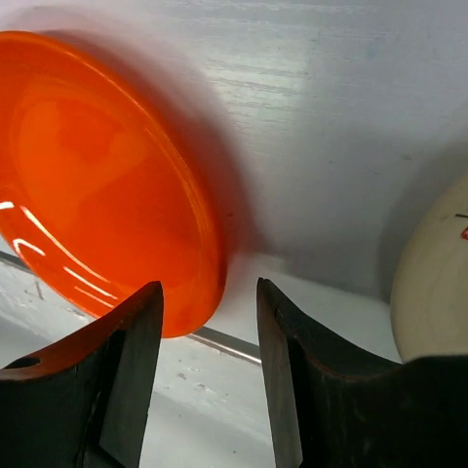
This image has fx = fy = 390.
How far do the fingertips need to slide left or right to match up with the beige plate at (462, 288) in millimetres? 77 mm to the right
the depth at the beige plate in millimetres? ~114 mm
